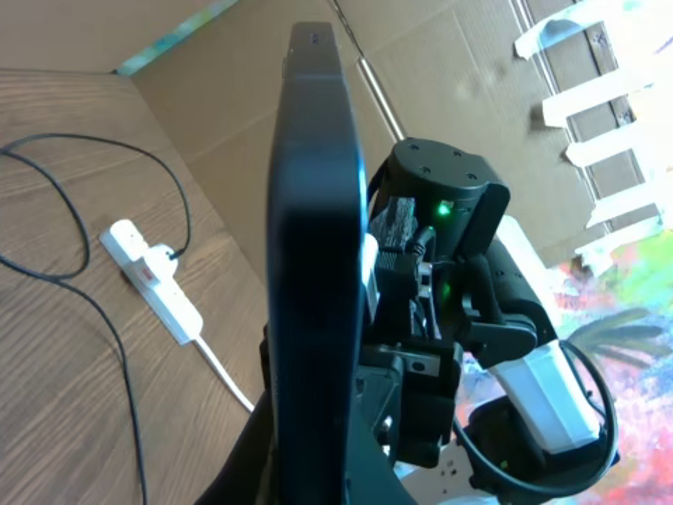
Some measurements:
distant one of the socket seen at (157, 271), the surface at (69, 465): socket seen at (157, 271)
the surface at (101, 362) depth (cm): 53.5
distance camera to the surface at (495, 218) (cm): 27.5
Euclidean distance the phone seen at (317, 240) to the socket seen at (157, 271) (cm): 63.9
